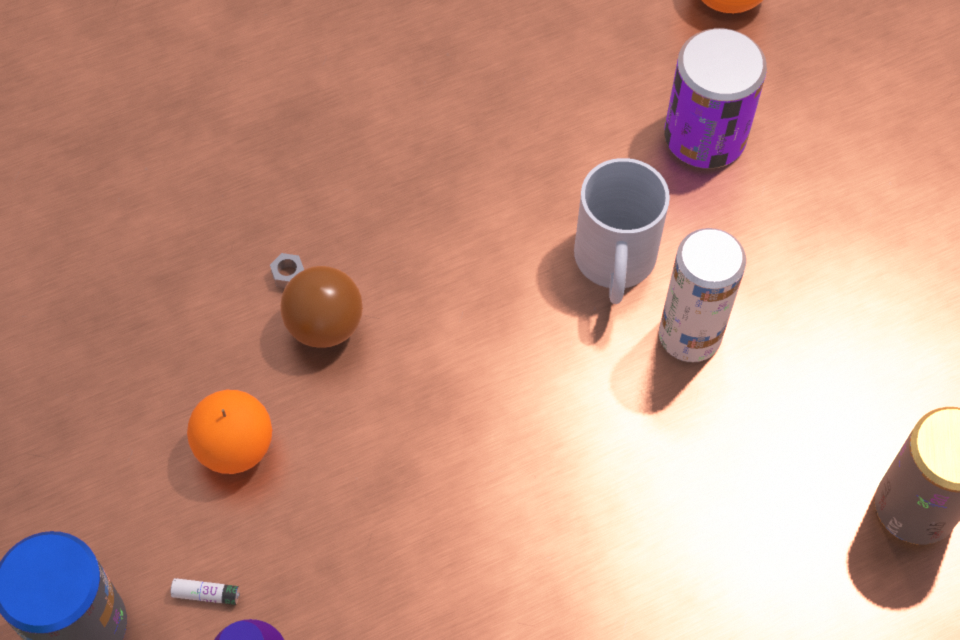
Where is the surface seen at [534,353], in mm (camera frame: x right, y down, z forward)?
(45, 28, 1314)

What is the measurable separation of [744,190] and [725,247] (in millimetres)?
196

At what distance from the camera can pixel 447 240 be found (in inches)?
53.66

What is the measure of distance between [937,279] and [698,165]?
0.226 metres

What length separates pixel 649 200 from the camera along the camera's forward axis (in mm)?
1325

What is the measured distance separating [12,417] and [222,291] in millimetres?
198

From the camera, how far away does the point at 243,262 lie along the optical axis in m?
1.351

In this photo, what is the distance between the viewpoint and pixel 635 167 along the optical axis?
1298mm

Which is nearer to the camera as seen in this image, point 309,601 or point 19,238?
point 309,601

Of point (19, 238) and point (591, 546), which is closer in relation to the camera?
point (591, 546)

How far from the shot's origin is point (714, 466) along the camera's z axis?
1.268 meters

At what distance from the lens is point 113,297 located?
1334 mm

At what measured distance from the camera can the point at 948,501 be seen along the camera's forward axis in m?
1.154

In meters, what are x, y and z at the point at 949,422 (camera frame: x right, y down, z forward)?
(0.341, 0.074, 1.154)

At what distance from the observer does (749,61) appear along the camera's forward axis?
4.324 feet

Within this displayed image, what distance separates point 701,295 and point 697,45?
242 mm

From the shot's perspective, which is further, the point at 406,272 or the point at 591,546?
the point at 406,272
